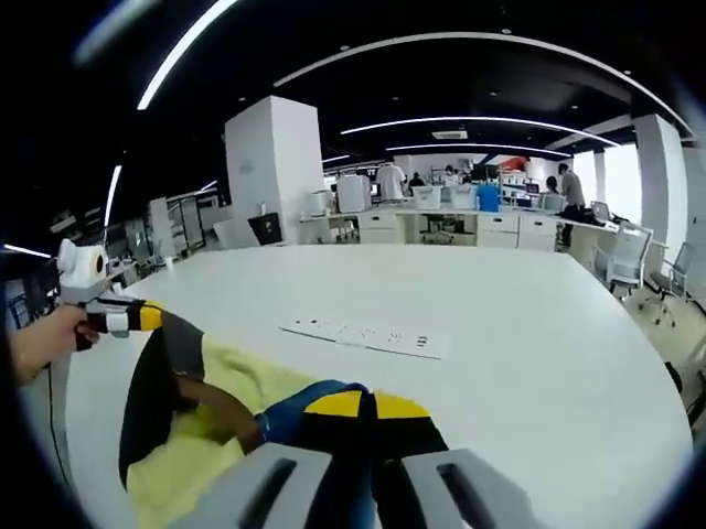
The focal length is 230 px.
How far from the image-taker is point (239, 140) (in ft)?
7.795

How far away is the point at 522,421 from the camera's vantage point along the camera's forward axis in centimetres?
17.1

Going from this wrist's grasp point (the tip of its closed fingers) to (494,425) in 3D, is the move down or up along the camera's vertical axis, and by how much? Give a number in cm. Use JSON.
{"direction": "down", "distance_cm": 9.2}

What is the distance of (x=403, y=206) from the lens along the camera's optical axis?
2420mm

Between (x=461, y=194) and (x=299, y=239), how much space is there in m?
1.972

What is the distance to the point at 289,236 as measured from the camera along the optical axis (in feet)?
8.825

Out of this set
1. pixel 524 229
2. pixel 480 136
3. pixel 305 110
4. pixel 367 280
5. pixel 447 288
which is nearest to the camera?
pixel 447 288

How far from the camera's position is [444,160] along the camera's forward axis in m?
5.663

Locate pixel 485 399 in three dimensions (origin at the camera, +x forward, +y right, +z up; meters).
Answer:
(0.215, 0.138, -0.132)

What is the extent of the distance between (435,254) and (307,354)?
0.558 m

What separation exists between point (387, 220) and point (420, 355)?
2.029 metres

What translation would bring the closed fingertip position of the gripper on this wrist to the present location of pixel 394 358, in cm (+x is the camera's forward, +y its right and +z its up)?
(18.1, 3.1, -4.9)

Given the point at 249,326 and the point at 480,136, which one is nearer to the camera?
the point at 249,326

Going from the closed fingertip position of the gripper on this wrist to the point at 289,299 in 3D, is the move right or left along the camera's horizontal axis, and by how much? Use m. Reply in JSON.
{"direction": "left", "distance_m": 0.188}

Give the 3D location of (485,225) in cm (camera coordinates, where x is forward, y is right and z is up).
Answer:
(180.0, 106.9, 50.8)

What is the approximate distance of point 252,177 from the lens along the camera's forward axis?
8.260 feet

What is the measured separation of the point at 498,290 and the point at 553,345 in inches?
8.20

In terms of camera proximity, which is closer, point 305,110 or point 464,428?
point 464,428

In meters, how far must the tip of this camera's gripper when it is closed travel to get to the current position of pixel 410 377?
0.164

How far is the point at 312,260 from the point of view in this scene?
2.717 ft

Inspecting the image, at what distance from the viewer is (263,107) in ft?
6.837

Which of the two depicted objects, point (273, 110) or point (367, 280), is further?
point (273, 110)

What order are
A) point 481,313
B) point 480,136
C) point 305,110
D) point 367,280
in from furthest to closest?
point 480,136 → point 305,110 → point 367,280 → point 481,313

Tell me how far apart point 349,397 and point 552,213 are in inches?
107.17

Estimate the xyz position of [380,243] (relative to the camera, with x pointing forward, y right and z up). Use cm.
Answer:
(230.3, 16.1, 40.2)

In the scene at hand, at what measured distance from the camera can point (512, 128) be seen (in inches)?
153.38

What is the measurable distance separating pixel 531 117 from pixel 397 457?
18.014 ft
